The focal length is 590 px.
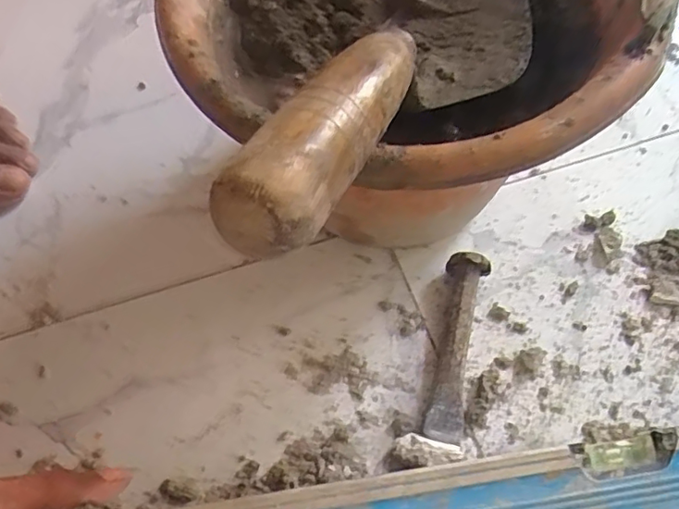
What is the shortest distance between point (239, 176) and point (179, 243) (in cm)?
24.1

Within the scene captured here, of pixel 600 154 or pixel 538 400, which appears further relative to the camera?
pixel 600 154

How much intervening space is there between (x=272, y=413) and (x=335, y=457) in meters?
0.046

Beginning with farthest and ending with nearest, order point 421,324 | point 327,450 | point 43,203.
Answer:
point 43,203 → point 421,324 → point 327,450

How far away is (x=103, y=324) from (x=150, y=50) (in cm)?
22.8

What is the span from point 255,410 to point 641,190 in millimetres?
307

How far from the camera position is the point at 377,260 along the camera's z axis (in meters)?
0.394

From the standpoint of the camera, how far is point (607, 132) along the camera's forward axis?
0.433 metres

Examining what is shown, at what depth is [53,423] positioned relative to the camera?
0.345 metres

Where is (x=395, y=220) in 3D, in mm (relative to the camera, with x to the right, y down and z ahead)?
(32, -19, 338)

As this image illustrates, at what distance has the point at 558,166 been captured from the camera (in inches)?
16.84

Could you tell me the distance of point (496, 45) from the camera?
307 mm

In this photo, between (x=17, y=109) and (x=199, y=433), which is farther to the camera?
(x=17, y=109)

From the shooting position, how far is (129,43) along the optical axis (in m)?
0.477

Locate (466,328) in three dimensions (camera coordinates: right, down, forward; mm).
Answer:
(78, 45, 358)

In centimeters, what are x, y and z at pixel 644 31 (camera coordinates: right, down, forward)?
(12.8, -9.4, 24.7)

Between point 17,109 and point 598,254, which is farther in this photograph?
point 17,109

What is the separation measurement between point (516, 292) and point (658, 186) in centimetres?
13.9

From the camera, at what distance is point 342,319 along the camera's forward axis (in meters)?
0.379

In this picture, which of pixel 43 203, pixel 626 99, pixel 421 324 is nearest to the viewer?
pixel 626 99

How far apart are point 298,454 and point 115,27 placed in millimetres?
372

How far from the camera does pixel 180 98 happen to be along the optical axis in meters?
0.443

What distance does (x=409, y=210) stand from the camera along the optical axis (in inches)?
12.76
